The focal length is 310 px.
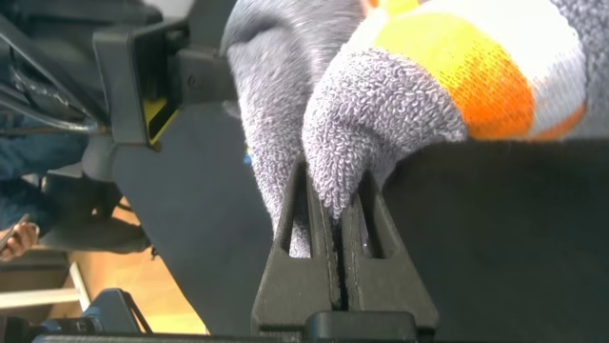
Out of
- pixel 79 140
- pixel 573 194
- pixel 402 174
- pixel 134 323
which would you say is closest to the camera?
pixel 573 194

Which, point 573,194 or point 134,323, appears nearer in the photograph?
point 573,194

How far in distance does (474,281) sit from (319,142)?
0.218m

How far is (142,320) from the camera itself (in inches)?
19.08

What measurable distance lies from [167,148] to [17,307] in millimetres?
1856

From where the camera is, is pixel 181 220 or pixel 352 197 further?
pixel 181 220

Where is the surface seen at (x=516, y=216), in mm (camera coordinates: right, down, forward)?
(175, 34, 250)

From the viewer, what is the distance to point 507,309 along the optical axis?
239mm

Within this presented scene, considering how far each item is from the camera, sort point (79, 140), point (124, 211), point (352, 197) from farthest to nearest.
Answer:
1. point (124, 211)
2. point (79, 140)
3. point (352, 197)

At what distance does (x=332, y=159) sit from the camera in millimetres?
112

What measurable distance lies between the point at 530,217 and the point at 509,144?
0.208ft

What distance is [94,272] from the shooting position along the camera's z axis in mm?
1983

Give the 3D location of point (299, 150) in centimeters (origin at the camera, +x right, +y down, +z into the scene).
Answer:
(-0.1, -1.1, 14.0)

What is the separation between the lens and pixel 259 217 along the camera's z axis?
1.330 feet

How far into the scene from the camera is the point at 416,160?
30.6cm

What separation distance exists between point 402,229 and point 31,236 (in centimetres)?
102.8

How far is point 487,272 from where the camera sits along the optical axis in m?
0.251

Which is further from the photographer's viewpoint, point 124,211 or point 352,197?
point 124,211

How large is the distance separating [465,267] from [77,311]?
7.981ft

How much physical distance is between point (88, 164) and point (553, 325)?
1.122 meters

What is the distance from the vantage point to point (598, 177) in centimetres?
22.8

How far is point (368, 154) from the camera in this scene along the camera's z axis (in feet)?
0.384

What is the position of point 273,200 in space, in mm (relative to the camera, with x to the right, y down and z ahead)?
(-13, 12, 142)
